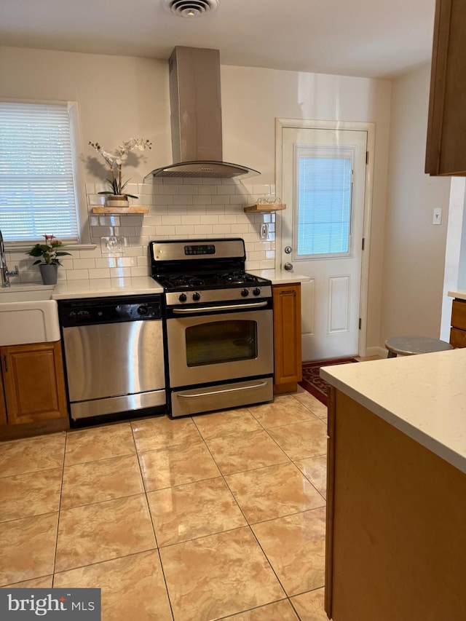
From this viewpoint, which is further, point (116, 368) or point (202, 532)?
point (116, 368)

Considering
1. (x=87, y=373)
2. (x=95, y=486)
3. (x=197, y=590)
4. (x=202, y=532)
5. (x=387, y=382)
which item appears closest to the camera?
(x=387, y=382)

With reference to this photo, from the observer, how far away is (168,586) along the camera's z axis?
1.63 m

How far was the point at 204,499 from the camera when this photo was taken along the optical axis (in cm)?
212

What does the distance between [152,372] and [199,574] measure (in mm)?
1466

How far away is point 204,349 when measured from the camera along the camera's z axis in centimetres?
304

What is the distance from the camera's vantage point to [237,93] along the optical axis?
3406 millimetres

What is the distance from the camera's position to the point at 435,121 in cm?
88

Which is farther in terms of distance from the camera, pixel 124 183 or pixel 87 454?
pixel 124 183

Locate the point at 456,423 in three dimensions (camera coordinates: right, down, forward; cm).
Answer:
(48, 24, 95)

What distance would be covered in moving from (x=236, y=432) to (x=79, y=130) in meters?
2.35

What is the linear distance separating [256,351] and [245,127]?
69.8 inches

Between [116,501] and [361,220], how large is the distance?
3.06 meters

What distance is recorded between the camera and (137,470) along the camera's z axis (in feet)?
7.85

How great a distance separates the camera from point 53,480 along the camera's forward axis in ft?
7.63

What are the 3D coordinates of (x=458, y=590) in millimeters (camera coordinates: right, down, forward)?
(452, 561, 881)

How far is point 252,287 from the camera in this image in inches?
119

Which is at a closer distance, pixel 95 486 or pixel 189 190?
pixel 95 486

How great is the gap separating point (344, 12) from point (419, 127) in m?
1.32

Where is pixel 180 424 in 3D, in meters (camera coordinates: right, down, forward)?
(-0.35, 0.76, 2.94)

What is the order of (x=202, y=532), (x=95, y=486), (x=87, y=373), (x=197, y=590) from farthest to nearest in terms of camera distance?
(x=87, y=373)
(x=95, y=486)
(x=202, y=532)
(x=197, y=590)

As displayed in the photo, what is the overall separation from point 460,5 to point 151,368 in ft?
8.29

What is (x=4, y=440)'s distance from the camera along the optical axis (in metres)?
2.77
